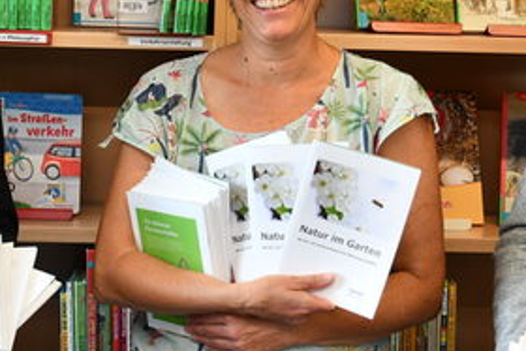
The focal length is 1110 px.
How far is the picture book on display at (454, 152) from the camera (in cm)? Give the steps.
Edges: (453, 91), (467, 228)
Actual size ~ 37.2 cm
Size in pixels = sqrt((467 - 453)**2 + (228 - 91)**2) = 138 px
Distance = focal length * actual size / size in pixels = 1110 * 37.2 / 138 = 299.2 cm
